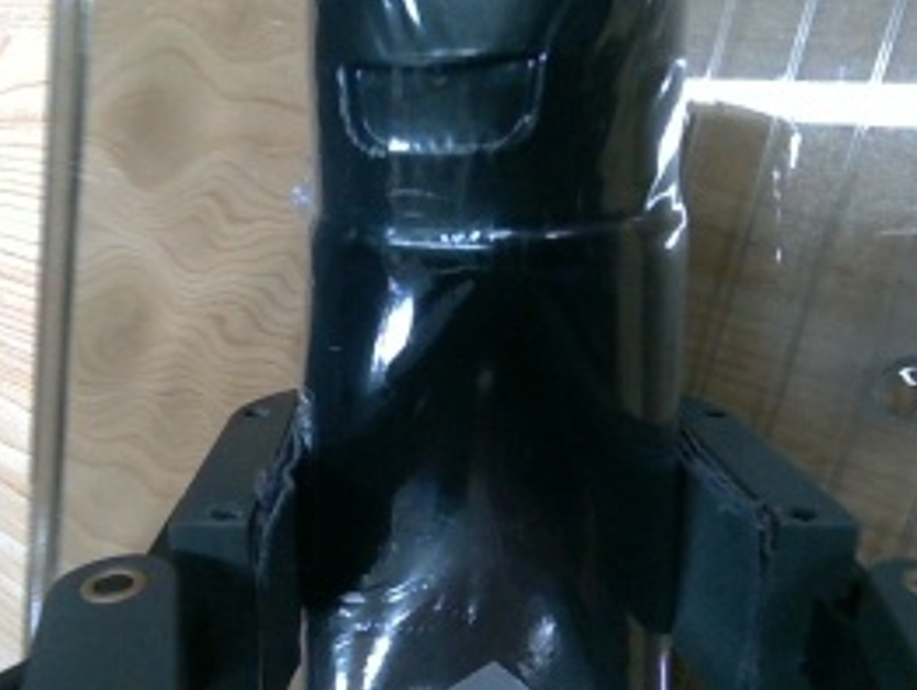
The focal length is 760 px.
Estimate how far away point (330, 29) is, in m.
0.073
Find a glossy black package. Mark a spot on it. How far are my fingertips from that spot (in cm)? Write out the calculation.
Where the fingertips would meet: pixel (471, 450), depth ≈ 11.2 cm
Glossy black package: pixel (488, 422), depth ≈ 7.5 cm
Ahead = object depth − fingertip depth = 7.5 − 11.2 = -3.7 cm
Right of the fingertips ≈ -0.1 cm
Down from the fingertips ≈ -0.5 cm
Distance = √(ahead² + right² + down²) = √((-3.7)² + (-0.1)² + (-0.5)²) = 3.7 cm
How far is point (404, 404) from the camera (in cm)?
7.6
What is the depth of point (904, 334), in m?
0.102
